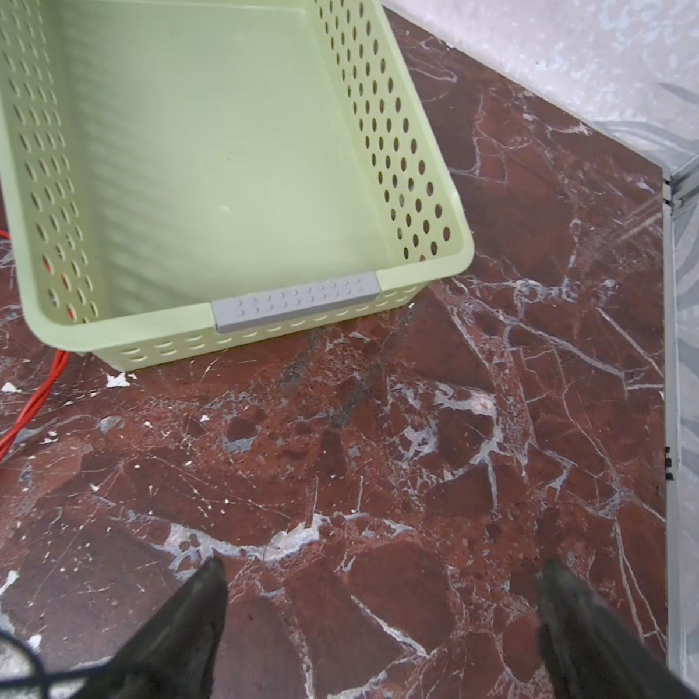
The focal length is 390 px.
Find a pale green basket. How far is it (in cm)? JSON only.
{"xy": [220, 161], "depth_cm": 27.9}
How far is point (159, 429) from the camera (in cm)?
22.7
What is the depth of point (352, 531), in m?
0.242
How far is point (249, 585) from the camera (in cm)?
21.9
